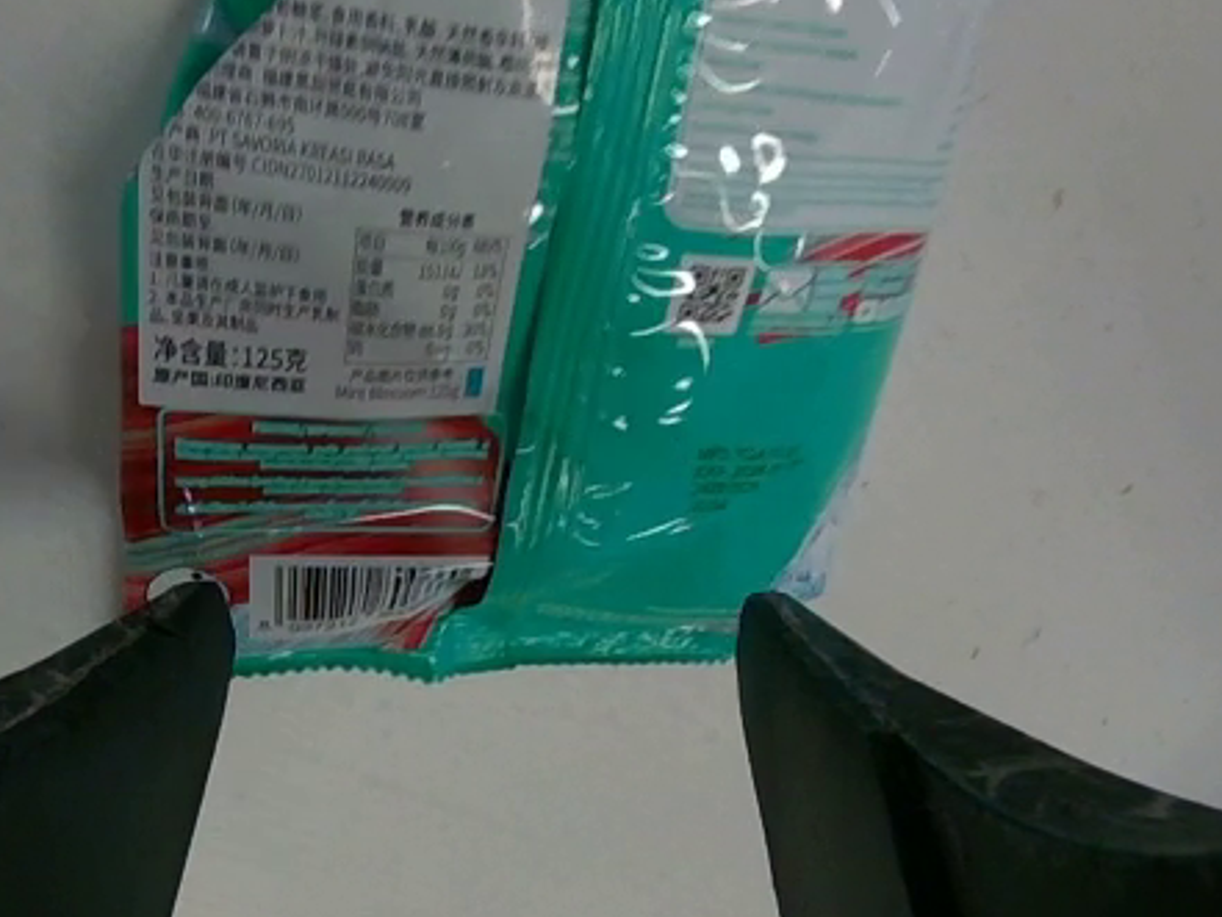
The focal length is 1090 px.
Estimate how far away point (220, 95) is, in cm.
12.9
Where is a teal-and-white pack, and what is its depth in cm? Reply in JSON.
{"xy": [541, 184], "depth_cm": 14.0}
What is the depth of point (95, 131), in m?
0.14
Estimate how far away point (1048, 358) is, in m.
0.23
